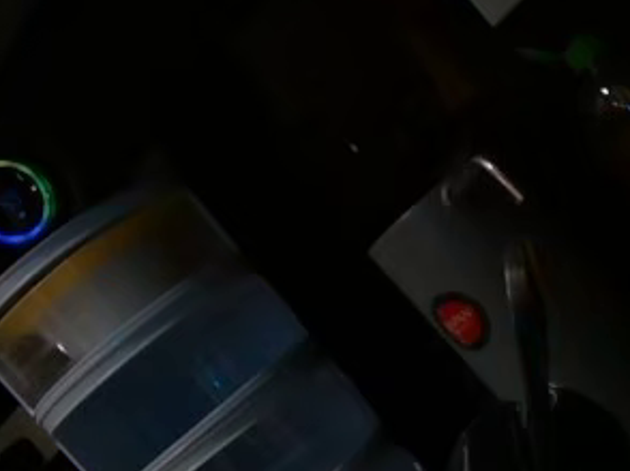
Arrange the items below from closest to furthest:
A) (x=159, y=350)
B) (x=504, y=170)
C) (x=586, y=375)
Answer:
1. (x=504, y=170)
2. (x=586, y=375)
3. (x=159, y=350)

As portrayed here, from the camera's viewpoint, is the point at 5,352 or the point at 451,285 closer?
the point at 451,285

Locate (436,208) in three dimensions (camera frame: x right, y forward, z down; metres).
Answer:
(0.081, 0.577, -0.018)

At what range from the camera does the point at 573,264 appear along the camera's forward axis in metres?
0.571

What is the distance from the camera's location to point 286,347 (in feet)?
2.433

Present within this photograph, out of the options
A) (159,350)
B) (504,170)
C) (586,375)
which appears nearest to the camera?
(504,170)

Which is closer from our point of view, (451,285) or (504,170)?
(504,170)

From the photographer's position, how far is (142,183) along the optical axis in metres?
0.776

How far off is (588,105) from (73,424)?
1.550 ft

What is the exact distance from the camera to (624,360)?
0.557 metres

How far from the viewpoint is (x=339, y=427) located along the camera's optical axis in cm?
73.0

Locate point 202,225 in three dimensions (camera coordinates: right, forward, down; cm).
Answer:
(-9.4, 76.8, -0.7)

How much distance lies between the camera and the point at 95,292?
0.721m

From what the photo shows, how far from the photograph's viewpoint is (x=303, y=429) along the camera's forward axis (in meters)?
0.719

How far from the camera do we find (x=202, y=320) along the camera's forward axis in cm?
72.5

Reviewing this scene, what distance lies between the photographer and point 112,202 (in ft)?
2.450

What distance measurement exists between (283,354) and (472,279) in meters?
0.220

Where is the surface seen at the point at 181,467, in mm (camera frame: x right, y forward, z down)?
(-107, 712, 187)

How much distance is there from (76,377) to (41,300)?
0.067 meters

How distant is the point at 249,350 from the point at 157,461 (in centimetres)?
11.4

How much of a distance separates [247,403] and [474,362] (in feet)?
0.679

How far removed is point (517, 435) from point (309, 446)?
649 mm

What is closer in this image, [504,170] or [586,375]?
[504,170]
